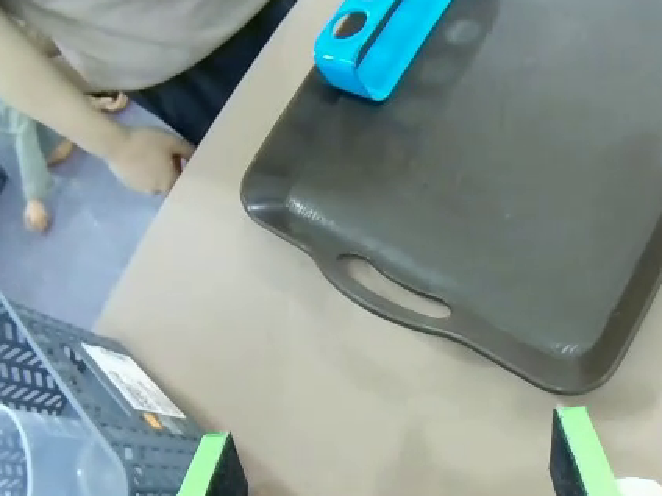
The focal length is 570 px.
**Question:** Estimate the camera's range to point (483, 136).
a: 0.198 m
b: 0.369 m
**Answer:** b

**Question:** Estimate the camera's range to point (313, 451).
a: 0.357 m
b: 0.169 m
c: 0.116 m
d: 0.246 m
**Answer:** a

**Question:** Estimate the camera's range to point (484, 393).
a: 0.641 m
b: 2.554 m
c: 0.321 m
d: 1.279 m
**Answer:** c

